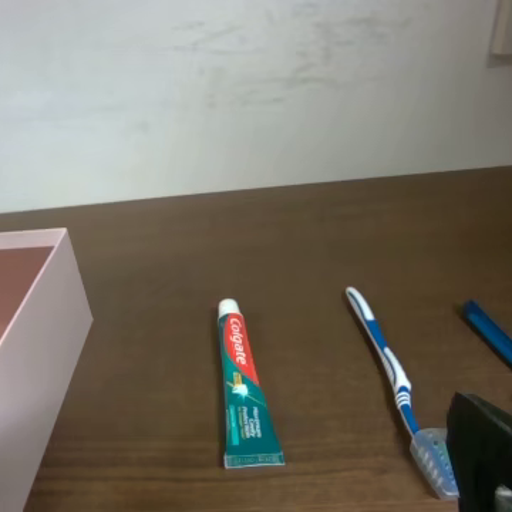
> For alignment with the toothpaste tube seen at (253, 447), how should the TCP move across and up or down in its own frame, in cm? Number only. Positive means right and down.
(3.0, 14.3)
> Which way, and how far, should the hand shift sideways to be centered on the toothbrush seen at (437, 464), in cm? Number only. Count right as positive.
4.5
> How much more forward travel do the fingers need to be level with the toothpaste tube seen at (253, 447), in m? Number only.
0.127
